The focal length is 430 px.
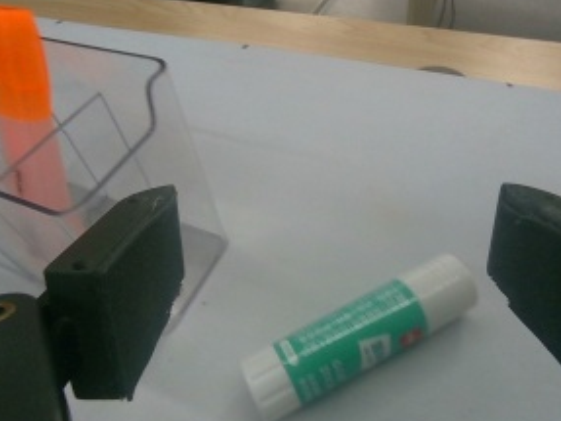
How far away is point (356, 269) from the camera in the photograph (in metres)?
0.205

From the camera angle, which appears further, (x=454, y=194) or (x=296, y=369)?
(x=454, y=194)

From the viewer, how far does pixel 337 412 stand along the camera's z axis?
0.542 ft

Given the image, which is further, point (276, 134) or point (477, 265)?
point (276, 134)

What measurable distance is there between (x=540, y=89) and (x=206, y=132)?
22.5 centimetres

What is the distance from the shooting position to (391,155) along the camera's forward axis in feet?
0.822

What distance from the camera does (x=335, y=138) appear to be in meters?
0.266

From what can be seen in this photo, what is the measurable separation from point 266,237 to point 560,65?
282mm

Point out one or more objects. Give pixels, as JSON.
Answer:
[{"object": "clear plastic holder", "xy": [128, 106]}]

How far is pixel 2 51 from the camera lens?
16.1cm

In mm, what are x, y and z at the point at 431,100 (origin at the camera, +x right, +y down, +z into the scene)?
(101, -74, 279)

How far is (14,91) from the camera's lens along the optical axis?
168 millimetres

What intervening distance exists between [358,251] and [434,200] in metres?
0.053

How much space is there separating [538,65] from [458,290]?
0.838 ft

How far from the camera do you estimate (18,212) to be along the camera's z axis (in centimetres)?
14.1

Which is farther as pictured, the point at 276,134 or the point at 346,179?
the point at 276,134

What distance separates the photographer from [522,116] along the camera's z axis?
260mm

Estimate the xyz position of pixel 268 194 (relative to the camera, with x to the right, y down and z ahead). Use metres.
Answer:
(-0.006, -0.009, 0.243)
